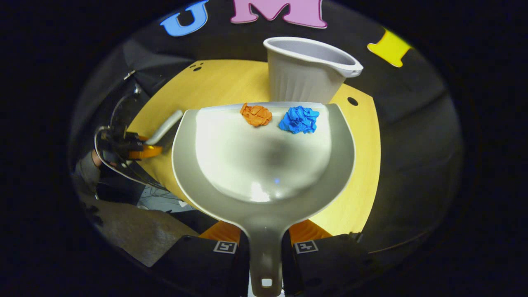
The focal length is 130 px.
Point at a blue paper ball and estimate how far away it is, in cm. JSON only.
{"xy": [299, 120], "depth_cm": 16.9}
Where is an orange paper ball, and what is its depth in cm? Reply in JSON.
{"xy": [256, 114], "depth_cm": 17.4}
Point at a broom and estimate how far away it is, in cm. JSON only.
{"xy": [165, 128], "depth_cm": 32.1}
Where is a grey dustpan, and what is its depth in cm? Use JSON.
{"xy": [264, 181], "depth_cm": 16.1}
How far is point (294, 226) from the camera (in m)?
0.098
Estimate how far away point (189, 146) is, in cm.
16.1
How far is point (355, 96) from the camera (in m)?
0.452
